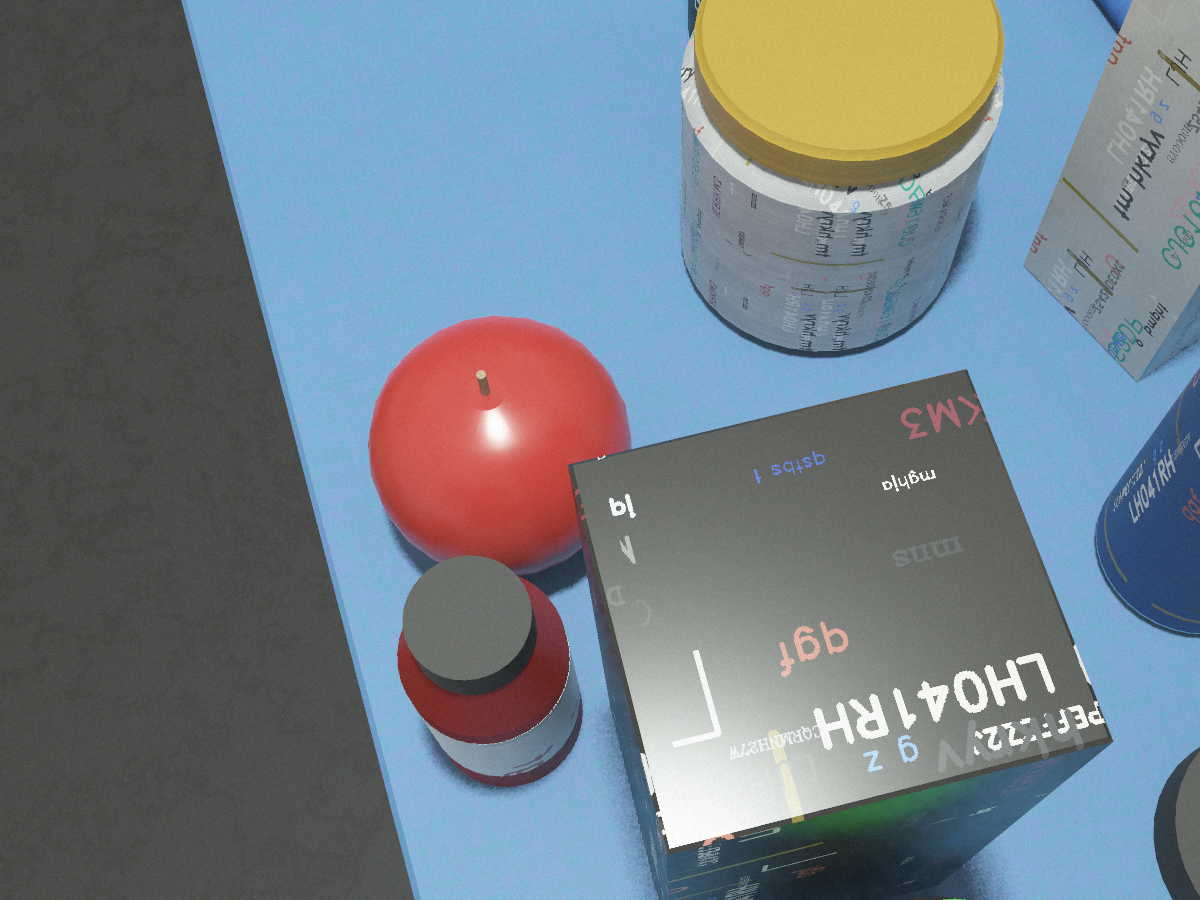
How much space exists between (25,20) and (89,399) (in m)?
0.506

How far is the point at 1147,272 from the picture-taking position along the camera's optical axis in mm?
408

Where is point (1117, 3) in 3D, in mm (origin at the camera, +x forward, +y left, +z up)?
(491, -177, 153)

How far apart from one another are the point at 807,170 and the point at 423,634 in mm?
154

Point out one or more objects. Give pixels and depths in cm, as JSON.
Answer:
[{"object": "bottle", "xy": [490, 671], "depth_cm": 32.4}]

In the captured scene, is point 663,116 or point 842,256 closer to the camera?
point 842,256

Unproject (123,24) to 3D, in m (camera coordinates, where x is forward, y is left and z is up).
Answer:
(1.621, 0.539, 0.481)

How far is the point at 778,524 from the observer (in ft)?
0.811

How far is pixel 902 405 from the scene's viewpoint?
255mm

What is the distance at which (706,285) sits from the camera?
17.70 inches

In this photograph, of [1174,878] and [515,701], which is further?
[1174,878]

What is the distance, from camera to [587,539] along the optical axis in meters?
0.248

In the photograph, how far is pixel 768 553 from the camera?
0.245 meters

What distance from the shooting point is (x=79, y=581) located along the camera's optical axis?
1.344m

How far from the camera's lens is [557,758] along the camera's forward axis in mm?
398

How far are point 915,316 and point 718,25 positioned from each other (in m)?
0.120

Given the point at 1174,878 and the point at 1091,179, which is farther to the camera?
the point at 1091,179

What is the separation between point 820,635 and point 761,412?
0.700 feet
